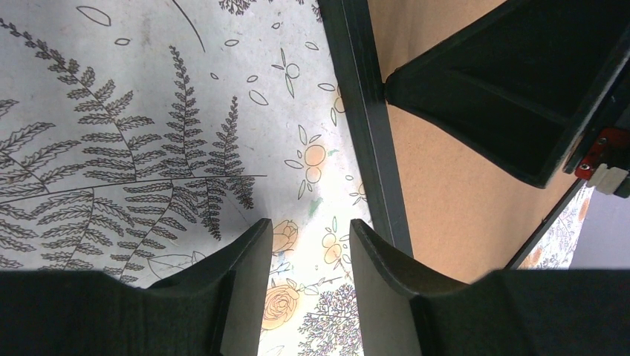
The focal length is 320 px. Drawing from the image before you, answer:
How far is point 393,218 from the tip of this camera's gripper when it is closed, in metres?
0.064

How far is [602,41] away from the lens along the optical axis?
0.093 metres

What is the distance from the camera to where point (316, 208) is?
0.169m

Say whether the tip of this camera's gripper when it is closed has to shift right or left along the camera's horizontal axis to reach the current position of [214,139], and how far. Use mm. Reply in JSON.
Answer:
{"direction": "left", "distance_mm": 39}

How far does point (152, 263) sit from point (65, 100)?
0.213ft

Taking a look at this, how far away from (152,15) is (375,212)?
0.146m

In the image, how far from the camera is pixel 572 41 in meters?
0.097

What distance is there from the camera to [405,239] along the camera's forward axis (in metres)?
0.202

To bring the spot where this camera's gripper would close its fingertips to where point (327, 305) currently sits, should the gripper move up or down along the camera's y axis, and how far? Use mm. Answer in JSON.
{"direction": "down", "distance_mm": 56}

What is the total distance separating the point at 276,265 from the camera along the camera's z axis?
162 millimetres

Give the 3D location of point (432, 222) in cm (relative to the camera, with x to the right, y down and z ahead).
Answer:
(8.1, 2.9, 22.5)

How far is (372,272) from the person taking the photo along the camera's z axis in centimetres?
8.8

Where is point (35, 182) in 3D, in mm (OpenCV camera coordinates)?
(-87, 0, 98)

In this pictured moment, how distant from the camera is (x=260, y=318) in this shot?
0.112 metres

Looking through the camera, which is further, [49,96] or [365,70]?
[365,70]

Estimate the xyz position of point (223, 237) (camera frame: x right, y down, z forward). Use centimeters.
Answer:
(-4.1, 2.5, 14.1)

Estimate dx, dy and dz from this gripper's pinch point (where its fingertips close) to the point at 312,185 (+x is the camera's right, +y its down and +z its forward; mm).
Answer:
(0, -17, 15)

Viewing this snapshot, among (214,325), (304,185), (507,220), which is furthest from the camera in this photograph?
(507,220)

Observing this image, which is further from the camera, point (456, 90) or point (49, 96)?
point (456, 90)

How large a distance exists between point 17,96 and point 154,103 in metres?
0.036

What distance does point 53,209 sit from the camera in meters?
0.102

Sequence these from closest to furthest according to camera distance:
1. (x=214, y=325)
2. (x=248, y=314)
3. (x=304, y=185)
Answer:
(x=214, y=325), (x=248, y=314), (x=304, y=185)

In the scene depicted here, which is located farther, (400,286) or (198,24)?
(198,24)

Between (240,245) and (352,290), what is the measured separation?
0.393ft

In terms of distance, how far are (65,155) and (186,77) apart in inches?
1.84

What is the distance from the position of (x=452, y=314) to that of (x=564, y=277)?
1.7 cm

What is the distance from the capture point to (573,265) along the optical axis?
0.611m
